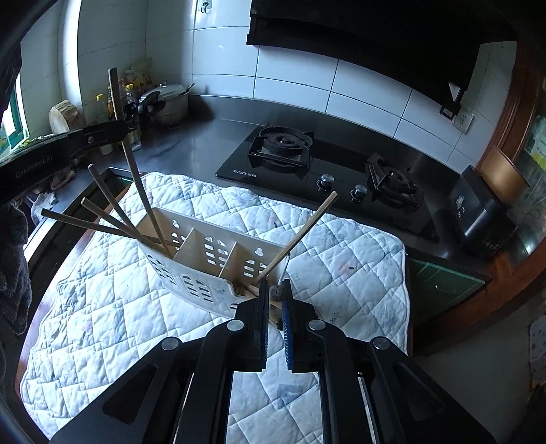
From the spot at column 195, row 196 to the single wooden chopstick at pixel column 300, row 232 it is 14.0 inches.
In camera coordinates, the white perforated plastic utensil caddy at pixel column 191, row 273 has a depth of 8.6 inches.
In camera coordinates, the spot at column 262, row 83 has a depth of 29.5 inches.
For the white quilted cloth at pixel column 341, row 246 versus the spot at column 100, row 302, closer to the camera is the spot at column 100, row 302.
